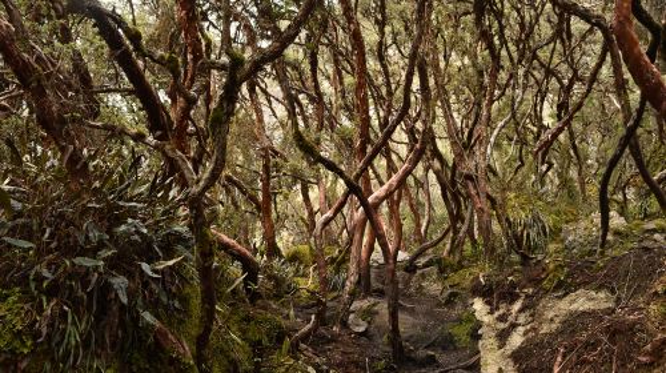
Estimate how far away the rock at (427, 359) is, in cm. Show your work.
Endpoints: (415, 359), (437, 359)
Real span ≈ 26.3 cm
Span in the image = 437 - 415 = 22 px
Focal length ≈ 580 px
Distance from the camera = focal length · real span / span in the image = 580 · 26.3 / 22 = 693.4 cm
